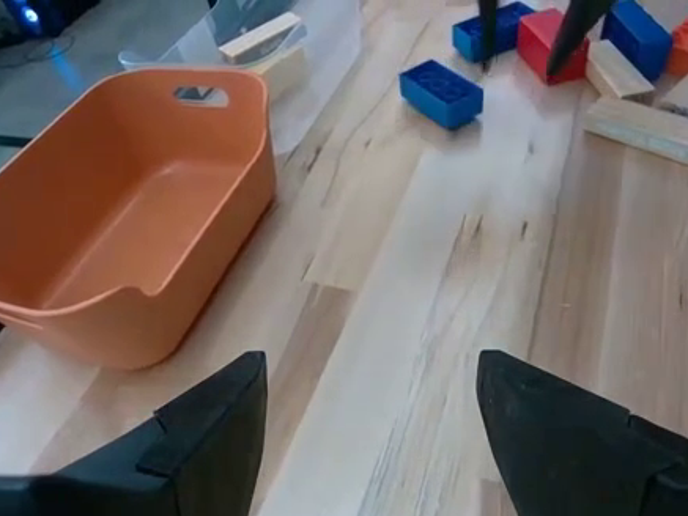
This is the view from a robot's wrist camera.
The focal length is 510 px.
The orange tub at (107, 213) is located 333 mm from the end effector's fingertips.
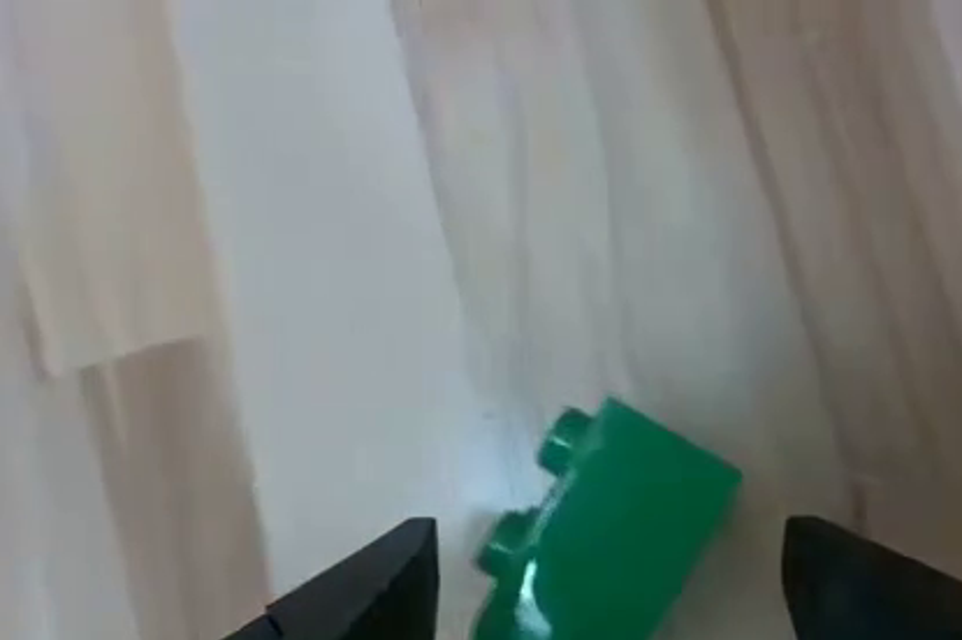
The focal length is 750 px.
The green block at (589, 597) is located 11 mm from the end effector's fingertips.
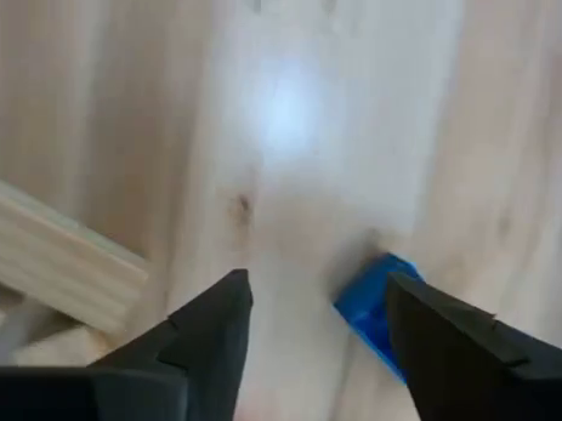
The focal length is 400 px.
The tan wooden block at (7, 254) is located 98 mm from the end effector's fingertips.
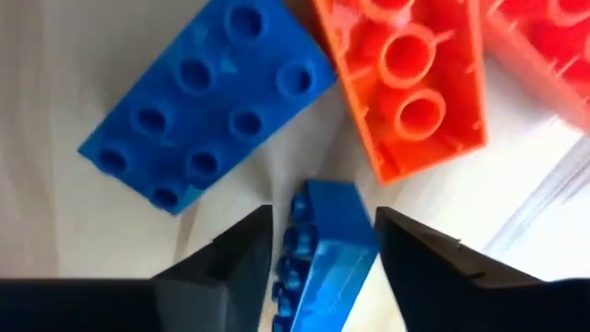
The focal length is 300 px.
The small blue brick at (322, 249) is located 27 mm from the end effector's fingertips.
